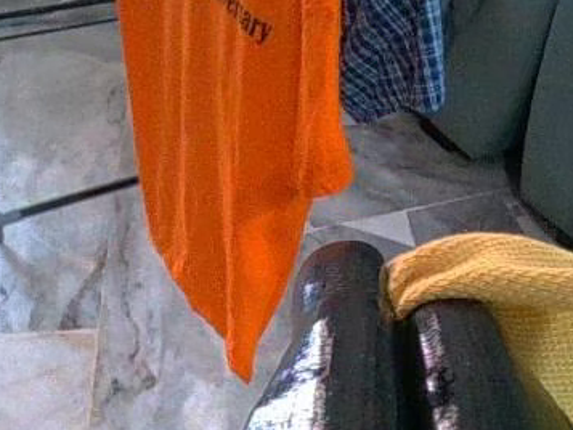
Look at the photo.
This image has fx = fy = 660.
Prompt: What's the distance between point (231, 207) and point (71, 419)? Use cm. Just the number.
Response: 42.3

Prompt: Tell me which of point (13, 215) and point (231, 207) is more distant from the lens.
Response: point (13, 215)

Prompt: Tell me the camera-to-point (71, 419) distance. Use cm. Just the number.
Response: 91.1

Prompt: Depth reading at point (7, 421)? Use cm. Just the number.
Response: 90.6

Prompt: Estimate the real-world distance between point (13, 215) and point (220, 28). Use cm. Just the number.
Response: 66.3

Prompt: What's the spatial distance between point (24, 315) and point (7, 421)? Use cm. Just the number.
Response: 18.4

